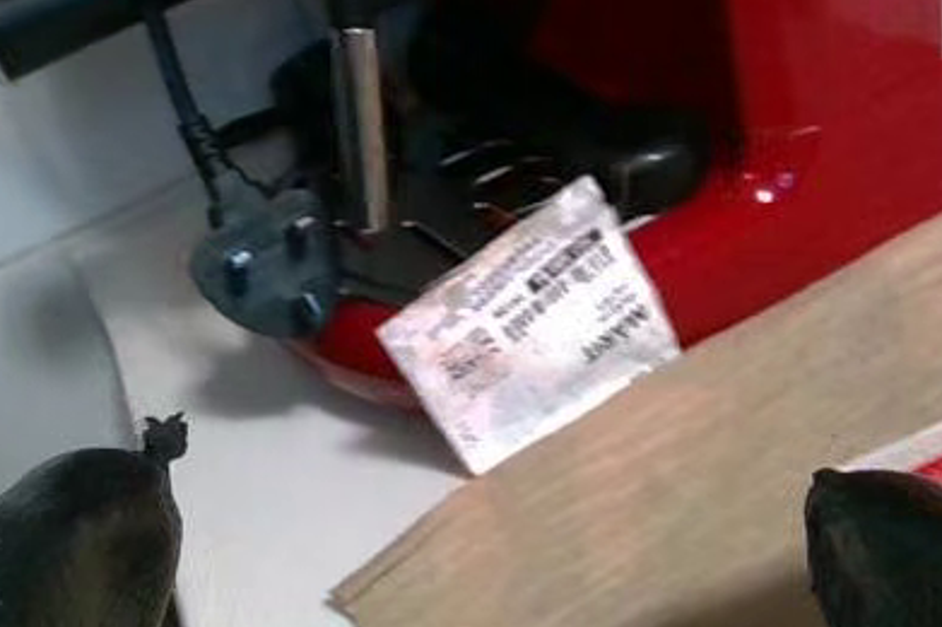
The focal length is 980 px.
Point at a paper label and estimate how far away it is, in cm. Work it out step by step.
Pixel: (548, 321)
Endpoints: (420, 398), (636, 261)
Size in the image = √((636 − 420)² + (398 − 261)²) = 256 px
Real size ≈ 7.1 cm
Distance from the camera = focal length × real size / size in the image = 980 × 7.1 / 256 = 27.2 cm
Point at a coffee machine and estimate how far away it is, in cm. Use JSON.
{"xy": [752, 22], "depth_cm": 26.1}
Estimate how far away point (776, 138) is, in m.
0.280
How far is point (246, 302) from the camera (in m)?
0.289
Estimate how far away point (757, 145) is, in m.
0.281
